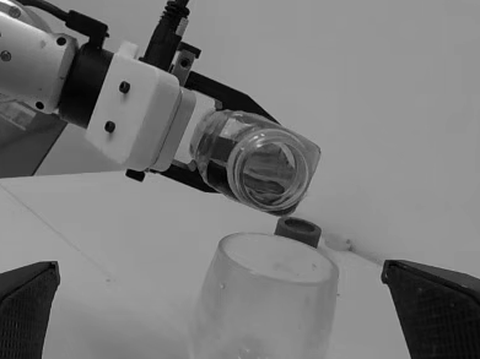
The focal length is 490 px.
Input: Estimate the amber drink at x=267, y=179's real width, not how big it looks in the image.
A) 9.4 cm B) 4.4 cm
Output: B
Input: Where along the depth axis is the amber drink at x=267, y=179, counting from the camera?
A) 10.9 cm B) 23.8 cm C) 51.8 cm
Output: B
